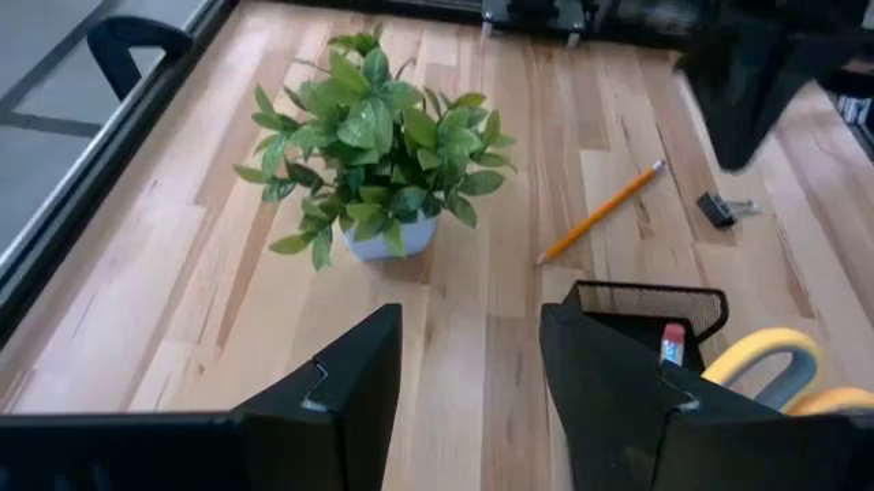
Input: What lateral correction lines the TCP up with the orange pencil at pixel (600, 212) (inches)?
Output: right 5.1
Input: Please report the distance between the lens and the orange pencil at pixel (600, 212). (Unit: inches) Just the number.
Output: 15.4
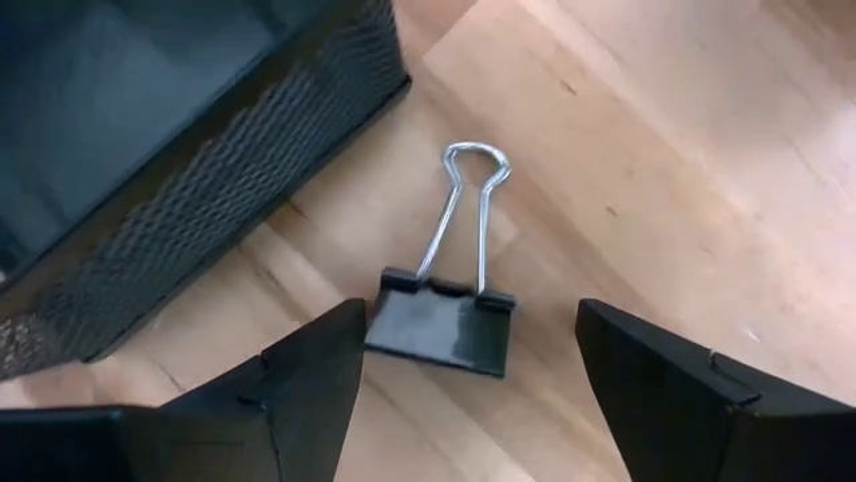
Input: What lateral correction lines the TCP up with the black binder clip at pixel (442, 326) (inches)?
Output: left 0.4
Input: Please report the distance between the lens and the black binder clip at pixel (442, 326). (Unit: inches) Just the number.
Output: 4.2
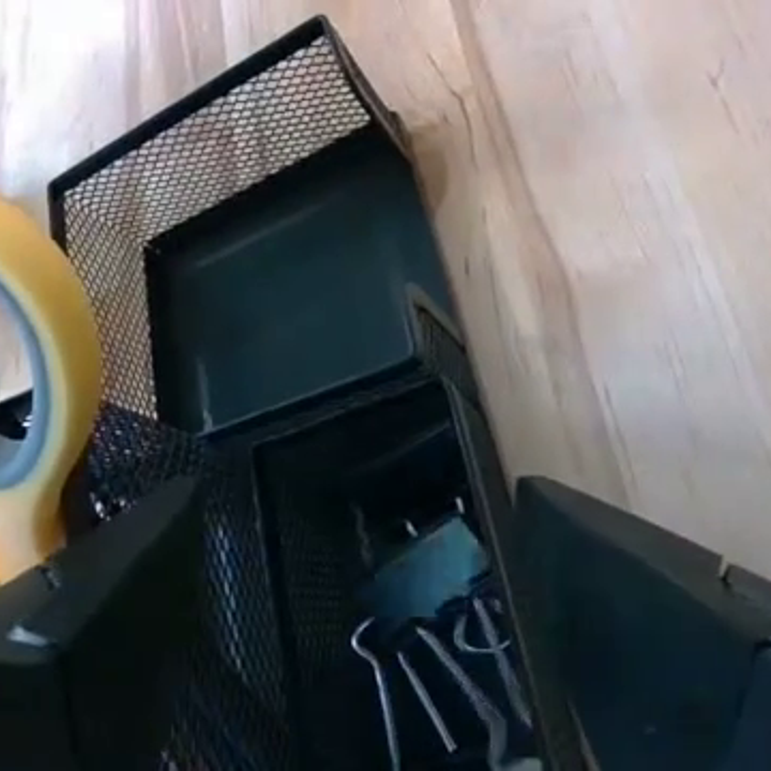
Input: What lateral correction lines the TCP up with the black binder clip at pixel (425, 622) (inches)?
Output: right 0.7
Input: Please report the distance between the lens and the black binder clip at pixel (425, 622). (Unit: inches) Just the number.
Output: 6.9
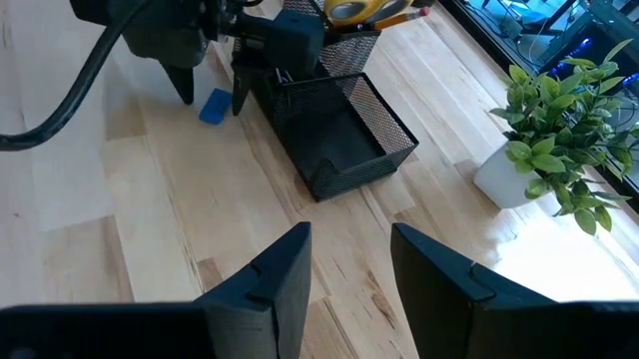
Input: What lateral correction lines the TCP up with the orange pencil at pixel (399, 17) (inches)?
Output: right 2.2
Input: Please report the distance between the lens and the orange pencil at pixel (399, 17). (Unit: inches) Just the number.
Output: 11.2
